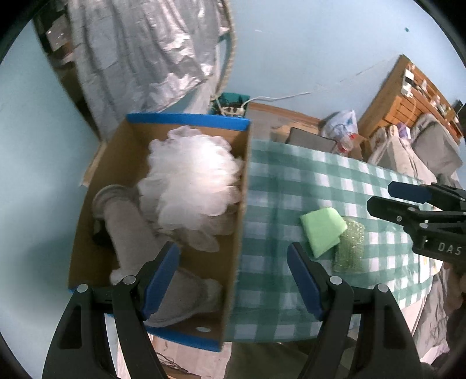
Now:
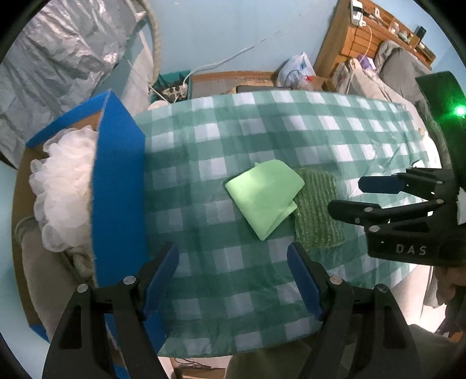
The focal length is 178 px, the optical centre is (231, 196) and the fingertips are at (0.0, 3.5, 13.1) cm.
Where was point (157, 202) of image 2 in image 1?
[248, 214]
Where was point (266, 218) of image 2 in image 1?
[321, 244]
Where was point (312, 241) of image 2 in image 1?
[343, 266]
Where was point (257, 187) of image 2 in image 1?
[319, 223]
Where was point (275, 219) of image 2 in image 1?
[326, 246]
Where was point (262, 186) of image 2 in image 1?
[322, 222]
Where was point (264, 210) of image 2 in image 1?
[321, 238]
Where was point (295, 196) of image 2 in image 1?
[340, 234]
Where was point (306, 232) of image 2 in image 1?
[341, 259]
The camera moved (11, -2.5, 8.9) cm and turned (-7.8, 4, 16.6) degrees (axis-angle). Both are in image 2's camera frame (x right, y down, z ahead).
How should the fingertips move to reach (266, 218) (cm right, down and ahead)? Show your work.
Same point in image 1: (321, 244)
Lens distortion: too large to triangulate
Estimated depth ~ 20.2 cm
Right of the camera = (x - centre x) * depth / focal length = (266 - 231) * 20.2 / 178 = 4.0 cm
Down from the camera = (y - centre y) * depth / focal length = (218 - 196) * 20.2 / 178 = 2.5 cm
Offset = (right, down, depth) - fingertips = (4.0, 2.5, 20.2) - (0.0, 3.5, 13.1) = (4.0, -1.0, 7.1) cm
Between the fingers? no
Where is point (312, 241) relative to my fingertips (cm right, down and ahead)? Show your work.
Same point in image 1: (343, 266)
Lens distortion: too large to triangulate
Estimated depth ~ 20.1 cm
Right of the camera ~ 10.1 cm
Down from the camera ~ 5.6 cm
Offset = (right, down, depth) - fingertips = (10.1, 5.6, 20.1) - (0.0, 3.5, 13.1) = (10.1, 2.1, 7.0) cm
Between the fingers? no
